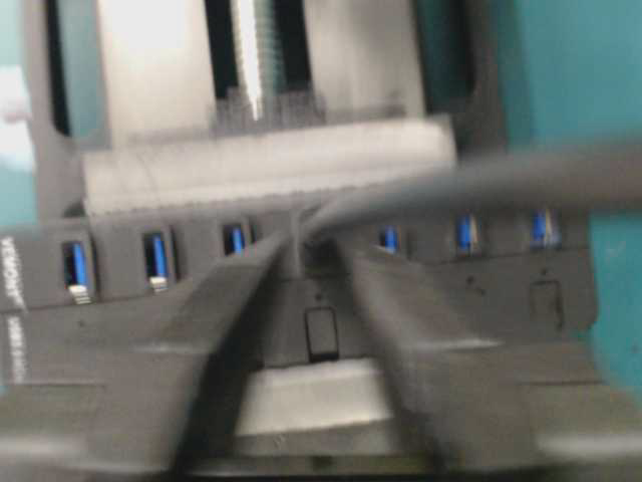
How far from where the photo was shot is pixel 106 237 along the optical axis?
17.2cm

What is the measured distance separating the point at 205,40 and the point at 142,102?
0.027 meters

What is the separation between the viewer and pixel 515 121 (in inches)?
9.27

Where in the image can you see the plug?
(346, 209)

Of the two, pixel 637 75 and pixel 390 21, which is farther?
pixel 637 75

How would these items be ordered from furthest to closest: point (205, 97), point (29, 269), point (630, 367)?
point (630, 367) → point (205, 97) → point (29, 269)

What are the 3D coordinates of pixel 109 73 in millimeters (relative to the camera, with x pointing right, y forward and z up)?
(-64, 201, 54)

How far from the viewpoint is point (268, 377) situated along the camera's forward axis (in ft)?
0.569

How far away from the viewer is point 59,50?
229mm

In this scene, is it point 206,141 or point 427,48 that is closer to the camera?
point 206,141

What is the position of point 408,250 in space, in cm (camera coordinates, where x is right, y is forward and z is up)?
(2.6, 18.5, 0.0)

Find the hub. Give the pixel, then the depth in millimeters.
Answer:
[131,291], 172 millimeters

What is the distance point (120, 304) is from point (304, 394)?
2.13 inches

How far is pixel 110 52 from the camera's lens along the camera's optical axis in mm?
201

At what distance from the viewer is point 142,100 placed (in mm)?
200

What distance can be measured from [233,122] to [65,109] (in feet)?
0.266

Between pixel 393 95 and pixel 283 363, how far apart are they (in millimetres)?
90

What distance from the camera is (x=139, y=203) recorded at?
17.5 centimetres

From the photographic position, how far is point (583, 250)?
0.179m
